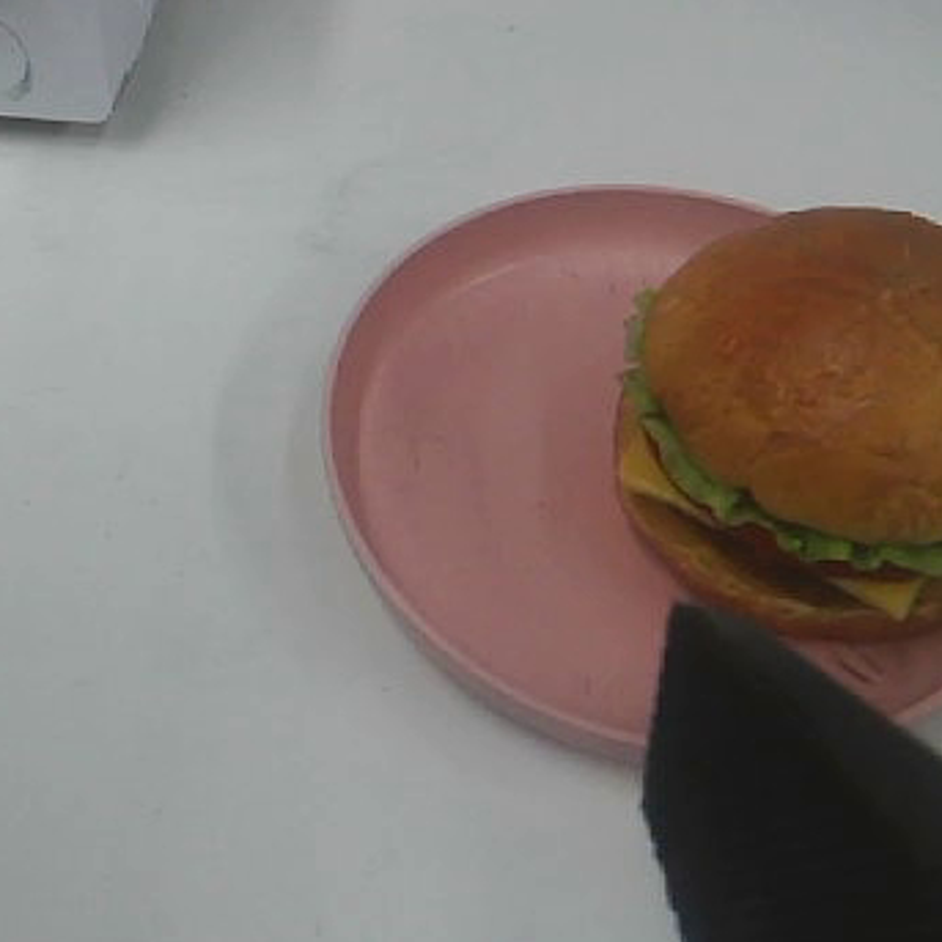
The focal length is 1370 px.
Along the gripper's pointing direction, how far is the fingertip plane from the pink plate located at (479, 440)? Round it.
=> 30 cm.
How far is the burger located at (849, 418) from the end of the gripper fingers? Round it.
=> 26 cm, roughly.
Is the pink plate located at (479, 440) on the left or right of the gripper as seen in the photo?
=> Right, that's it.
